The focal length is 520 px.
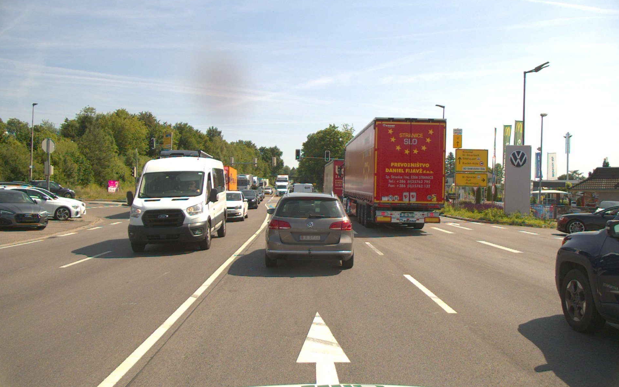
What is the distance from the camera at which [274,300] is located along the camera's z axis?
24.0 feet

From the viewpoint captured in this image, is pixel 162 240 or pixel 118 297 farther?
pixel 162 240

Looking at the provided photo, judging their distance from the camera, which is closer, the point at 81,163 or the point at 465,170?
the point at 465,170

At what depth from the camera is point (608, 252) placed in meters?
5.27

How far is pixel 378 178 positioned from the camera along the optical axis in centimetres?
1852

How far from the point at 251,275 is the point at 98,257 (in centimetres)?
529

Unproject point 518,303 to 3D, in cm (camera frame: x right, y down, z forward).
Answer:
(287, 144, 718)

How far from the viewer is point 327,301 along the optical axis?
7303mm

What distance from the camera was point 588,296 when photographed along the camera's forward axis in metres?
5.64

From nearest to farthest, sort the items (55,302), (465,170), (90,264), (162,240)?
(55,302) < (90,264) < (162,240) < (465,170)

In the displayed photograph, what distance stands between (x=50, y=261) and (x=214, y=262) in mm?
3999

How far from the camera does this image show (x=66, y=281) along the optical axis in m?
9.30

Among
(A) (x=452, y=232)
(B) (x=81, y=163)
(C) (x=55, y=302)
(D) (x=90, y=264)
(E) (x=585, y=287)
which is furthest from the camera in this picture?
(B) (x=81, y=163)

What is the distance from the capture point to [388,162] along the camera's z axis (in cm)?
1840

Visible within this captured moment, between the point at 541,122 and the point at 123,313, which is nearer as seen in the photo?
the point at 123,313

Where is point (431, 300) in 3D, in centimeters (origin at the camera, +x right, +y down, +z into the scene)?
(172, 143, 737)

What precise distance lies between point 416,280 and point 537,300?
7.03ft

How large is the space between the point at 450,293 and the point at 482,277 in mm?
1868

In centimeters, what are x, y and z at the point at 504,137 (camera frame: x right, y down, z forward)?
(2158, -588, 5772)

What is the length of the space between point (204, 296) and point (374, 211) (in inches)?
470

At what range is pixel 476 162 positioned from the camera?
35667 millimetres

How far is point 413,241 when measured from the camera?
15.8m

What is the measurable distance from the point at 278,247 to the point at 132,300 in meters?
2.81
